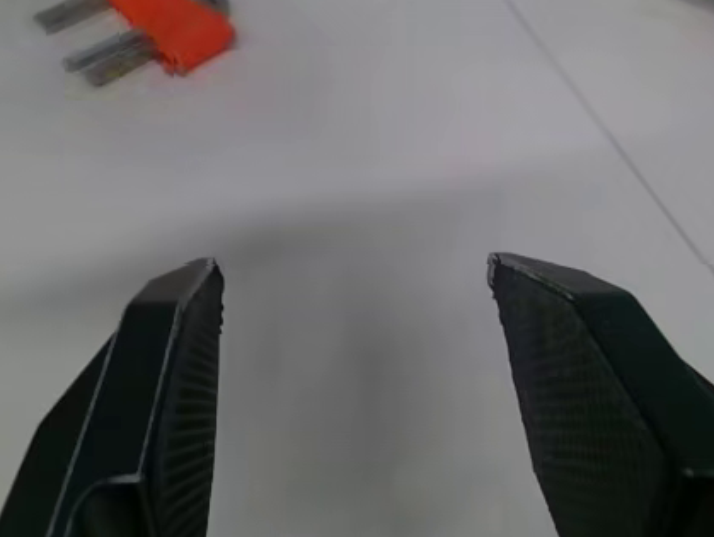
<question>Tell me the distance from the viewpoint to the spot at pixel (535,290).
(a) 9cm (b) 17cm</question>
<answer>a</answer>
<question>Depth reading at the spot at pixel (167,467)?
(a) 4cm (b) 6cm (c) 3cm (d) 2cm</question>
<answer>b</answer>
<question>Depth reading at the spot at pixel (566,391)?
(a) 8cm (b) 15cm</question>
<answer>a</answer>
<question>Between the spot at pixel (155,437) and the spot at pixel (566,391), what's the distance?
(a) 9cm (b) 40cm (c) 19cm (d) 5cm</question>
<answer>d</answer>
<question>The spot at pixel (155,437) is how far from the camera?
(a) 3cm (b) 6cm</question>
<answer>b</answer>
<question>From the camera, how far is the spot at pixel (161,447)?
(a) 6cm (b) 9cm</question>
<answer>a</answer>
